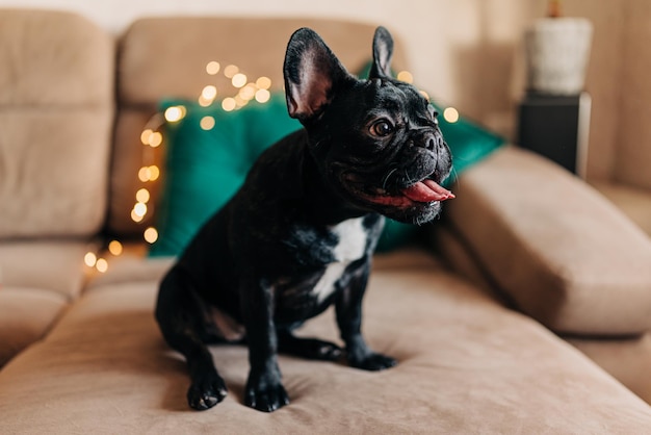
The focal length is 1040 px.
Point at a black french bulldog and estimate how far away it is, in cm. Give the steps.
Position in the image: (306, 224)
Endpoints: (197, 408), (390, 36)
Apparent span = sqrt((390 - 197)**2 + (408 - 36)**2) = 419 px
Physical span ~ 43.0 cm
Depth = focal length * physical span / apparent span = 1040 * 43.0 / 419 = 106.7 cm
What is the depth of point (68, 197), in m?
1.580
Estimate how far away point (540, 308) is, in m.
1.239
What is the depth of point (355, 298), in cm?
114.9
